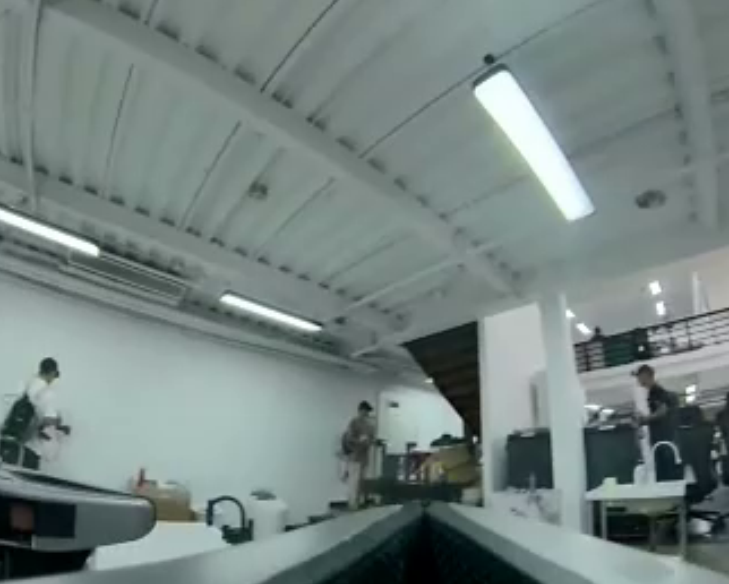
farther from camera: the point at (x=406, y=220) or the point at (x=284, y=422)? Answer in a sentence.
Answer: That would be the point at (x=284, y=422).
The point at (x=582, y=487) — depth? Answer in a sentence.
Answer: The depth is 2.40m.
What's the depth of the point at (x=191, y=449) in this frame? Tell me briefly.
Answer: Depth: 4.33m.
How far back from the lens is the point at (x=702, y=433)? Answer in a sentence.
Answer: It's 1.97m away.
